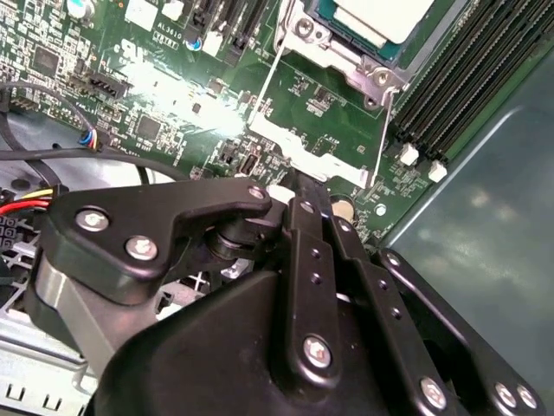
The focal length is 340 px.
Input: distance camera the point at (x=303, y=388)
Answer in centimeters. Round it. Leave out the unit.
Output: 6
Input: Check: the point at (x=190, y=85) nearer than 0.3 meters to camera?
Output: yes
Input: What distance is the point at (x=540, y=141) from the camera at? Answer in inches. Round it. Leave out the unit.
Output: 6
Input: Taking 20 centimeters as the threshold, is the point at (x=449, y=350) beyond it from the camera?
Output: no
